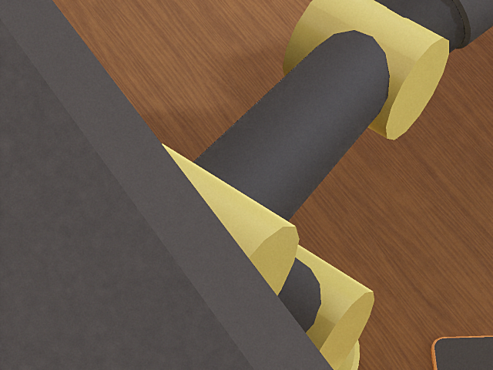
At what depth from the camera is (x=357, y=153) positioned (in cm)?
116.5

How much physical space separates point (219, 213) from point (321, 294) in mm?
239

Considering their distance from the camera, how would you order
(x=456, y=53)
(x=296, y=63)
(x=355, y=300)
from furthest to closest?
(x=456, y=53), (x=296, y=63), (x=355, y=300)

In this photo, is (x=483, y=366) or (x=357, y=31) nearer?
(x=357, y=31)

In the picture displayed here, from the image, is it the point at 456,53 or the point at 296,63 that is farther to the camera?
the point at 456,53

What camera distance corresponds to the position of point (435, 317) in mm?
1073

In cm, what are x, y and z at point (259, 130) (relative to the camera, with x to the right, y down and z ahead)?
(0.8, -3.3, 81.1)

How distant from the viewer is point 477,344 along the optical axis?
105.0cm

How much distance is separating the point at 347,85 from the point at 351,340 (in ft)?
0.644

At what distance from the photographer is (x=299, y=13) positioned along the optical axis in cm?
125.6

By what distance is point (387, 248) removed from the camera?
43.69 inches

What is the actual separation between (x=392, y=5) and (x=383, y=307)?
24.6 centimetres

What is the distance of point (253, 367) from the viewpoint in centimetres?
40.6

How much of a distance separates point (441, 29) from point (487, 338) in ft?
0.805

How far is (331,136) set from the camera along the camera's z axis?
0.856 m

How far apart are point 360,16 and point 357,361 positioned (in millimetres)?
258

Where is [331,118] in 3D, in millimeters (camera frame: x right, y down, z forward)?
(55, -43, 863)

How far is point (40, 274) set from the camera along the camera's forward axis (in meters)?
0.676

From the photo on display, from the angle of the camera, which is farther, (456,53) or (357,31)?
(456,53)

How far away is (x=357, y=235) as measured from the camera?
43.97 inches

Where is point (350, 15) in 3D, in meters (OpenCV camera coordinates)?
(0.075, -0.123, 0.977)

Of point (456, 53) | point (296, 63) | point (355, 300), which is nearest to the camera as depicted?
point (355, 300)

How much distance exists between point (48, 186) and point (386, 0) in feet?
1.656
